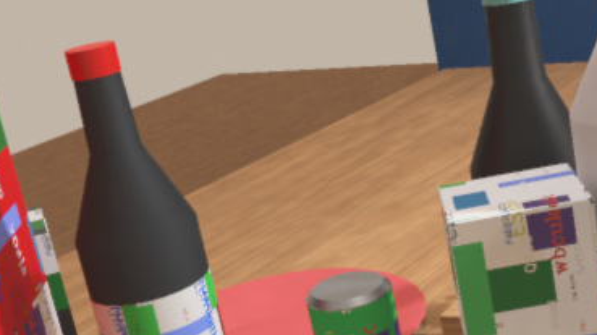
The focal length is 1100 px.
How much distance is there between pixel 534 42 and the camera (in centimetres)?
63.5

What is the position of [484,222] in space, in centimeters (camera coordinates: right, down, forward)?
(9.2, 2.7, 54.0)

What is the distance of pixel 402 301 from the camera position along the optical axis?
0.93 m

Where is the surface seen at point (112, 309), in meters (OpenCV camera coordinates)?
(-0.112, 0.086, 0.675)

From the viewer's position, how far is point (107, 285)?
670mm

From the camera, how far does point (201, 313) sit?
2.253 feet

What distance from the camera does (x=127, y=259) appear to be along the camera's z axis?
26.04 inches

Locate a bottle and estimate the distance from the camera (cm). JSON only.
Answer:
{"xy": [154, 303], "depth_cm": 66.9}

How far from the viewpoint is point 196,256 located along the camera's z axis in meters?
0.69

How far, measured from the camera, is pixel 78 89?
2.178ft

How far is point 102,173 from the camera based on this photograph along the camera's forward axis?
66.8 centimetres
